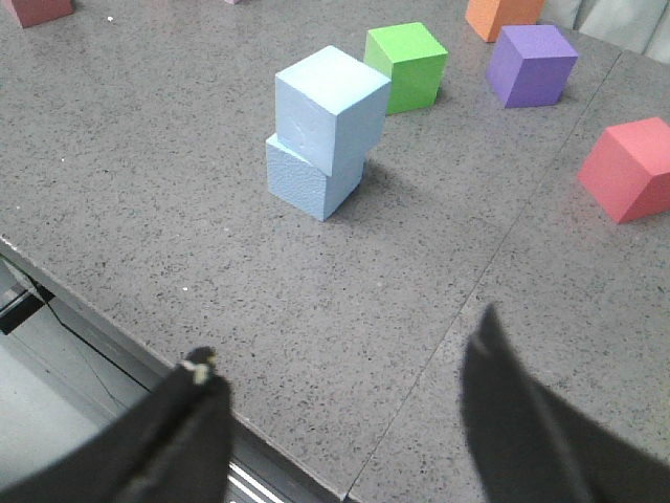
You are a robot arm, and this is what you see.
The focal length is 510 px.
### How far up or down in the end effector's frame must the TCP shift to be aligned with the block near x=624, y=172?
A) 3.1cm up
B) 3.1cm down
B

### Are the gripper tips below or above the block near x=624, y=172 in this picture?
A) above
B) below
B

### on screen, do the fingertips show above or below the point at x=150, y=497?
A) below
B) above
B

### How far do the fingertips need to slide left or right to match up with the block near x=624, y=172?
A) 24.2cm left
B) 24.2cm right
B

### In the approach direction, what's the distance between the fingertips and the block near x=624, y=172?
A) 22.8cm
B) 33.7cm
B

